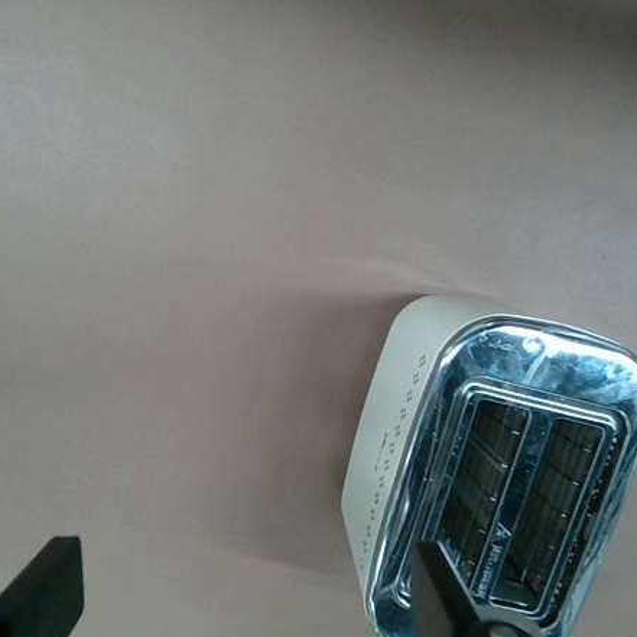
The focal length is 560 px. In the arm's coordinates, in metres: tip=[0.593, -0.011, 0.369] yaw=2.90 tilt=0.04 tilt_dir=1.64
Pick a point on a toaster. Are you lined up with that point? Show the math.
Toaster: at (504, 422)
Where the gripper would land: (267, 350)
Offset right in the picture ≈ 0.163 m
Offset up in the picture ≈ -0.027 m
Picture right, in the arm's axes = (cos(yaw), sin(yaw)) = (cos(2.90), sin(2.90)) = (-0.971, 0.239)
Picture up, in the arm's axes = (-sin(yaw), cos(yaw)) = (-0.239, -0.971)
Move = offset right × picture right + offset up × picture up = 0.163 × (-0.971, 0.239) + (-0.027) × (-0.239, -0.971) = (-0.152, 0.065) m
New position = tip + move = (0.593, -0.011) + (-0.152, 0.065) = (0.441, 0.054) m
Length of the move = √((-0.152)² + 0.065²) = 0.165 m
Lined up (within 0.02 m)? 0.165 ≥ 0.02, so no
